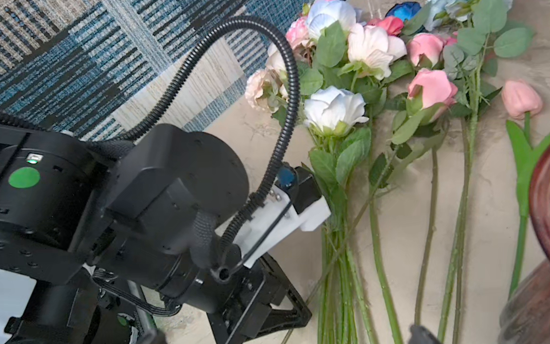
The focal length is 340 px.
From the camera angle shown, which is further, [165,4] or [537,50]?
[165,4]

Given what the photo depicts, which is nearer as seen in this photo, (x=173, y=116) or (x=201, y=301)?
(x=201, y=301)

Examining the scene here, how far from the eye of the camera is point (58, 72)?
1.846ft

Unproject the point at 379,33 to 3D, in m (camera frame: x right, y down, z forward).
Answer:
(0.146, -0.180, 0.457)

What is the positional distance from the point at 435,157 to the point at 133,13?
0.527 metres

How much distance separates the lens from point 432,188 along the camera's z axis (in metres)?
0.388

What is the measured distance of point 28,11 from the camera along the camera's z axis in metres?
0.506

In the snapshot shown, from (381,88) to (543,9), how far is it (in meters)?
0.261

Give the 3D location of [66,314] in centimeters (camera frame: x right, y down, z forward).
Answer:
(-21.1, 13.4, 35.5)

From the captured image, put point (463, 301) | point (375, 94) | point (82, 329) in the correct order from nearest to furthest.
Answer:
point (463, 301) → point (82, 329) → point (375, 94)

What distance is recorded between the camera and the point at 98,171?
0.223 meters

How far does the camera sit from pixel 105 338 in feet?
1.345

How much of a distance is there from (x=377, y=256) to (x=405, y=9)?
1.223ft

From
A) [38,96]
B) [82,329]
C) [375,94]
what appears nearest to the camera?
[82,329]

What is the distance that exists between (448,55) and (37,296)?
21.26 inches

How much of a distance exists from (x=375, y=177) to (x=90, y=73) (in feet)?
1.642

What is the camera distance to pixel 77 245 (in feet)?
0.653

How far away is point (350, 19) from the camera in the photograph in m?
0.480

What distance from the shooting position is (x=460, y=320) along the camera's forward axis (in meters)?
0.307

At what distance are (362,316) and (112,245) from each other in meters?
0.247

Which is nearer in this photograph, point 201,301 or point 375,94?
point 201,301

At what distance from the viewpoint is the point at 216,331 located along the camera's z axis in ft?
0.937

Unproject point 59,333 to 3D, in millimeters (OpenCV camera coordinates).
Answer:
(-214, 150, 349)
